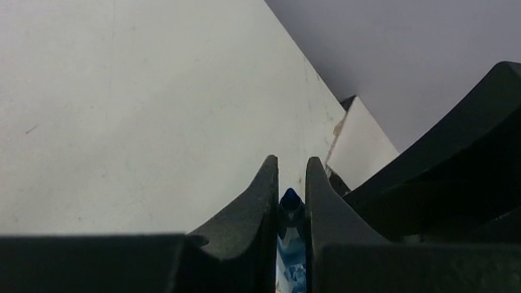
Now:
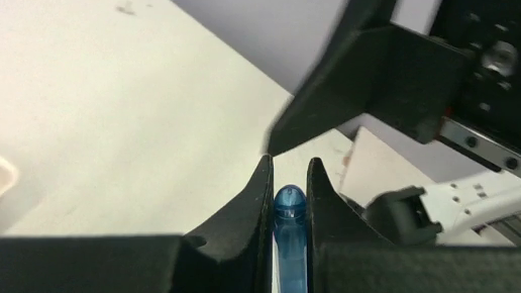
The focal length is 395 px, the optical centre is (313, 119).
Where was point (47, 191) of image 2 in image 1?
[3, 98]
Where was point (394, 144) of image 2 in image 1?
[383, 123]
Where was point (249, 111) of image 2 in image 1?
[252, 52]
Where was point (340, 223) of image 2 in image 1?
on the gripper
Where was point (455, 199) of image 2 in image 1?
hidden
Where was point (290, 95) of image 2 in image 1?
[295, 44]
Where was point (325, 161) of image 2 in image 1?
[318, 126]
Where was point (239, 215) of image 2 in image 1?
on the gripper
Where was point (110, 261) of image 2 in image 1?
on the gripper
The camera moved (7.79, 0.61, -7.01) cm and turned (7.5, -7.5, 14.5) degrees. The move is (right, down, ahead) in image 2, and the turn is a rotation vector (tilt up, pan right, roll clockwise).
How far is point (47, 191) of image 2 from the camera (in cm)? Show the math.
In image 1: (3, 98)
Lens distortion: small
With the camera's turn undone = (3, 98) rotated by (-7.5, 7.5, -14.5) degrees = (86, 215)
Disparity in x = 86 - 47 = 39 px
Pixels from centre = 86 - 313 = -227 px
Depth = (focal length × move right - pixels from centre × move ahead) / disparity = (395 × 7.79 - (-227) × (-7.01)) / 39 = (3077.05 - 1591.27) / 39 = 1485.78 / 39 = 38.1 cm
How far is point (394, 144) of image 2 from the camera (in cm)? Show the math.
In image 1: (383, 123)
Lens distortion: small
With the camera's turn undone = (383, 123) rotated by (-7.5, 7.5, -14.5) degrees = (444, 150)
Disparity in x = 444 - 394 = 50 px
Pixels from centre = 444 - 313 = 131 px
Depth = (focal length × move right - pixels from centre × move ahead) / disparity = (395 × 7.79 - 131 × (-7.01)) / 50 = (3077.05 - (-918.31)) / 50 = 3995.36 / 50 = 79.9 cm
